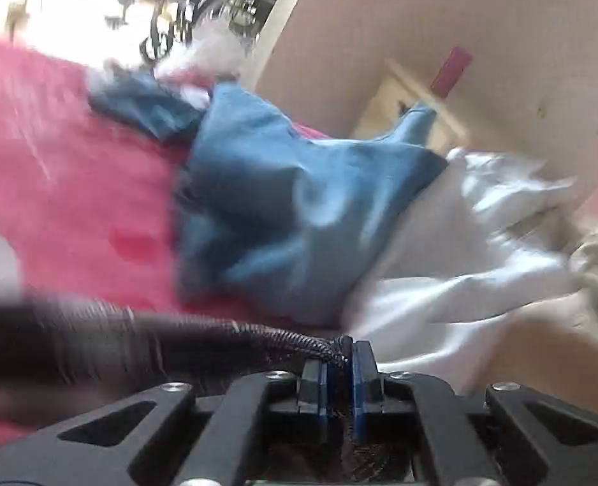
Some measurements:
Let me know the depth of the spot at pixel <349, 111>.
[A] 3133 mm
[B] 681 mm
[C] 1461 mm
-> [C] 1461 mm
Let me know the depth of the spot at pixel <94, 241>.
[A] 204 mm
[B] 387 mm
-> [B] 387 mm
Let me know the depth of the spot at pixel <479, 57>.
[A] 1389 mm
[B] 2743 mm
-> [A] 1389 mm
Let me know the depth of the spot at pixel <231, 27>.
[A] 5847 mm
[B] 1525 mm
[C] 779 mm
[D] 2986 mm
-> [B] 1525 mm
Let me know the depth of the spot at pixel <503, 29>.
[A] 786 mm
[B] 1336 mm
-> [B] 1336 mm
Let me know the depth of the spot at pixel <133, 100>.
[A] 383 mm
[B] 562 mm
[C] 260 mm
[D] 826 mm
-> [B] 562 mm
